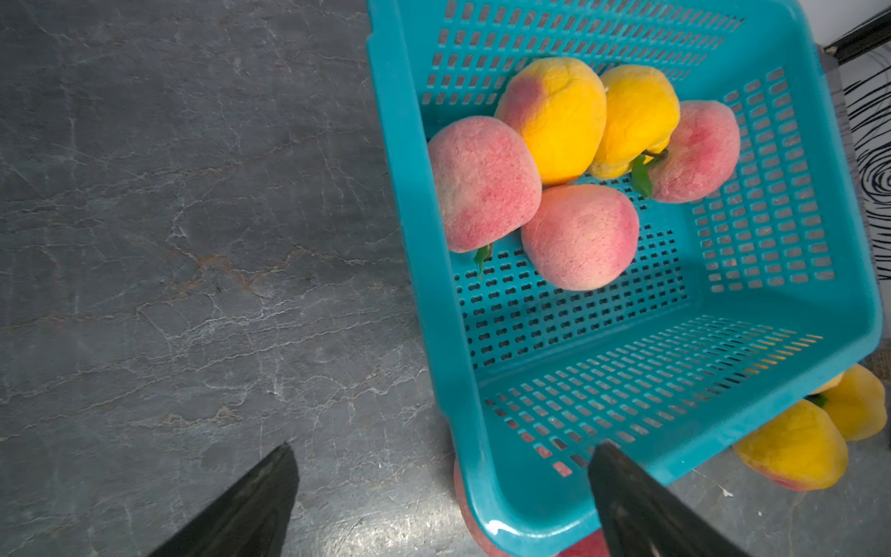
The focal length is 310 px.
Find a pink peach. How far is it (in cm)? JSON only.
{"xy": [484, 167], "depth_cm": 16.0}
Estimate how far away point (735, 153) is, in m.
0.249
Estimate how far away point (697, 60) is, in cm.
26.8
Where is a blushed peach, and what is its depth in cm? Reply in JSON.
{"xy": [694, 169], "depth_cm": 25.2}
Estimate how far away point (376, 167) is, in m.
0.223
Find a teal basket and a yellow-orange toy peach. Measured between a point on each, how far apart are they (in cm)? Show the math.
Teal basket: at (657, 364), depth ~ 22.8 cm
Yellow-orange toy peach: at (552, 105), depth ~ 19.3 cm
Difference across the image ~ 18.2 cm
Depth difference = 22.8 - 19.3 = 3.5 cm
Total distance = sqrt(difference across the image**2 + depth difference**2) = sqrt(18.2**2 + 3.5**2) = 18.5 cm
